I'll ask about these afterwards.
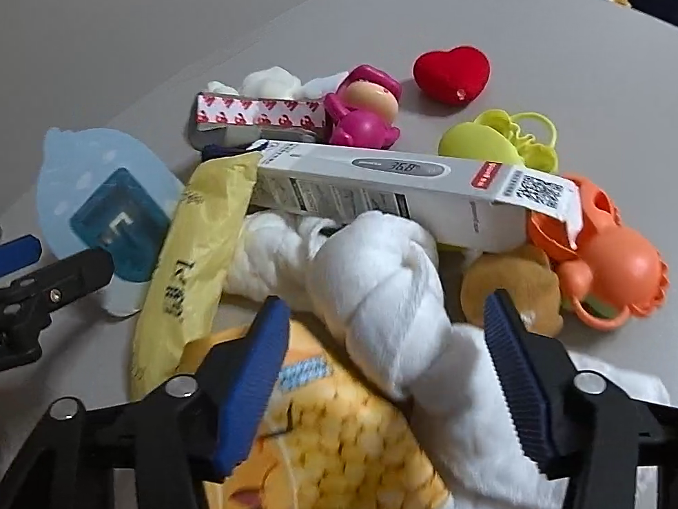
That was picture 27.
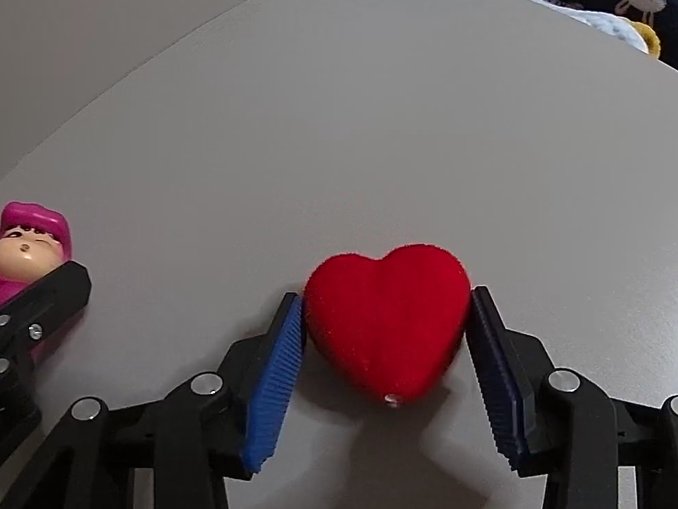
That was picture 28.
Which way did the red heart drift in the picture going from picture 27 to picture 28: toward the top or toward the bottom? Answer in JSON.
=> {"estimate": "toward the bottom"}
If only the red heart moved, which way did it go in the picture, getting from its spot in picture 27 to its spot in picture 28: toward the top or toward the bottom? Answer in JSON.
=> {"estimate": "toward the bottom"}
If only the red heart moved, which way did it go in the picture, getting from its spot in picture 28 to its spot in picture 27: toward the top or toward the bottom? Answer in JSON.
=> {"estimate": "toward the top"}
